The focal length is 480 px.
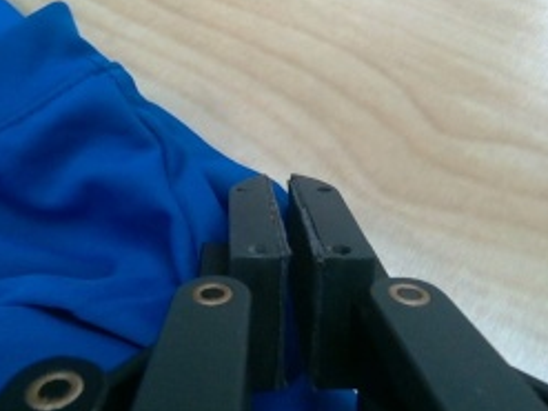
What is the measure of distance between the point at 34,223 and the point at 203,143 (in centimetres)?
4.5

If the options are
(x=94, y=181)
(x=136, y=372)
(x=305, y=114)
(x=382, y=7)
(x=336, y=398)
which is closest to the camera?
(x=136, y=372)

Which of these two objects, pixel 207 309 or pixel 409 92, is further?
pixel 409 92

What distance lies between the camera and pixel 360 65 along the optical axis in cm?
14.3

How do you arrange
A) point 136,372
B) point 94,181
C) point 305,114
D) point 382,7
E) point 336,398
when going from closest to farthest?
point 136,372 → point 336,398 → point 94,181 → point 305,114 → point 382,7

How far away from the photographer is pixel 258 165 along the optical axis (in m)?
0.122

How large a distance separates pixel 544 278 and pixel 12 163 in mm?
128

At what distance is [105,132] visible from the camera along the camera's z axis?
11.8 centimetres

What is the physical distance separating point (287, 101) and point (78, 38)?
6.8cm

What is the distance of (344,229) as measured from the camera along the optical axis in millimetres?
83

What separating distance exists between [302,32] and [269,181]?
0.068 m

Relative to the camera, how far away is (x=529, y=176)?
0.125 m

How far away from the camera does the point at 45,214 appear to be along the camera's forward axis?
4.38 inches

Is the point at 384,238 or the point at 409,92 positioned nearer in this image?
the point at 384,238

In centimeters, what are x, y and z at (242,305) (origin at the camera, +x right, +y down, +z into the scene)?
(-0.4, 1.4, 6.7)

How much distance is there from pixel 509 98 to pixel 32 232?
0.427ft

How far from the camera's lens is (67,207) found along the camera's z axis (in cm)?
10.9

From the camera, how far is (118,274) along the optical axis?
0.334ft

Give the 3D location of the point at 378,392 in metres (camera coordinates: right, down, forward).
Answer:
(0.015, 0.027, 0.071)

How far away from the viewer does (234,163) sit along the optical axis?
0.370ft

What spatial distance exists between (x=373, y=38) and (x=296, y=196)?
0.254 feet

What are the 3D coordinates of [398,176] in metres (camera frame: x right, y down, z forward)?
(0.031, -0.007, 0.125)

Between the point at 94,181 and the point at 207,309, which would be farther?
the point at 94,181
